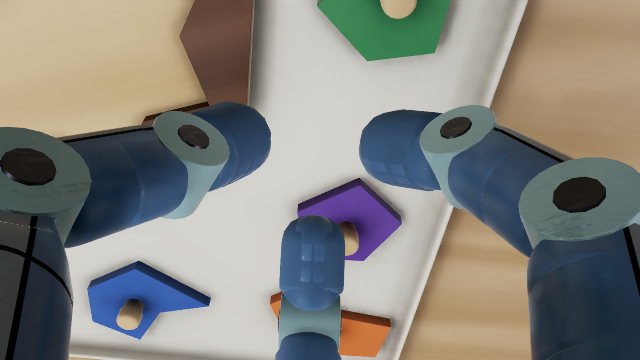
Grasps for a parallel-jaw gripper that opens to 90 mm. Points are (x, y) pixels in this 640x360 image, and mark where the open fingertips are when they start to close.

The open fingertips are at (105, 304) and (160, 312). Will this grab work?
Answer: Yes

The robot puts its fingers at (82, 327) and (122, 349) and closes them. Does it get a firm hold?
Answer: No

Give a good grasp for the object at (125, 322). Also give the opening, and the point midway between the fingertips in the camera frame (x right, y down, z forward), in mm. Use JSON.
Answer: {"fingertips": [[106, 298], [160, 315]], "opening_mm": 37, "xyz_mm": [-126, 86, 348]}

